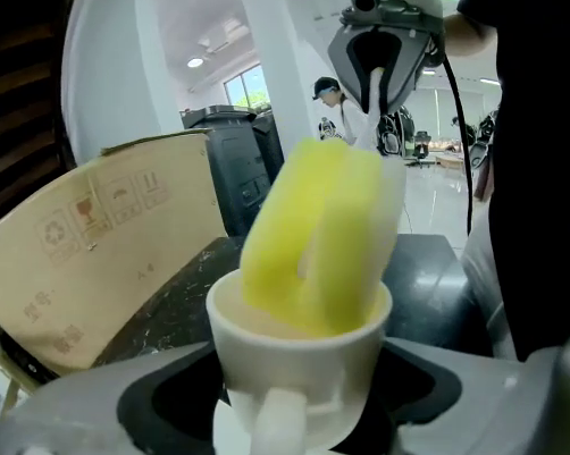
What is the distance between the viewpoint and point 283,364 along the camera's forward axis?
0.064 m

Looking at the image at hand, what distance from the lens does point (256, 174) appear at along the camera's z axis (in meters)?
1.068

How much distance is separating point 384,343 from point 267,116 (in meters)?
1.485

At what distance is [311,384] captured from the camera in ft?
0.210

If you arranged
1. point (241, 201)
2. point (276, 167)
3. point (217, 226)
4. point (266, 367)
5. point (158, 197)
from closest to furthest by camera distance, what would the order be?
point (266, 367) → point (158, 197) → point (217, 226) → point (241, 201) → point (276, 167)

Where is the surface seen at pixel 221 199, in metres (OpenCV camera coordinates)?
(-0.326, -0.152, 0.877)

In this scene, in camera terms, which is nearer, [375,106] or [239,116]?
[375,106]

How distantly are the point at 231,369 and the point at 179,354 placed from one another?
33 millimetres

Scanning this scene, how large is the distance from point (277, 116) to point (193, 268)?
3.758 feet

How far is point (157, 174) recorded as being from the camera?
0.919ft

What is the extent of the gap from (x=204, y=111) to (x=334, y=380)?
97.0cm

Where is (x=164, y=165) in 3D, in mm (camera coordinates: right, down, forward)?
(-229, -125, 291)

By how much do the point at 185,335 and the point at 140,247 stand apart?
0.190m

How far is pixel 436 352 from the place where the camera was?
0.205ft

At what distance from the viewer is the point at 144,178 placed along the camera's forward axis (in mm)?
260

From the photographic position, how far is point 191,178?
1.168 ft

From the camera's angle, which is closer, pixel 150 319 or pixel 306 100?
pixel 150 319

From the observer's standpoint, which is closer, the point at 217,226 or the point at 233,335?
the point at 233,335

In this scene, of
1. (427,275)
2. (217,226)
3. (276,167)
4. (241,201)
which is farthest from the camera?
(276,167)

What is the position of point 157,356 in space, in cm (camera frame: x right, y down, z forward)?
(-7.6, 7.1, 6.9)

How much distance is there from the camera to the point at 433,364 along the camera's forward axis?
0.052 m

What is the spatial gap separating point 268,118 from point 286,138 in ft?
0.897

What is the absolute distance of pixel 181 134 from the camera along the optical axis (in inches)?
12.24
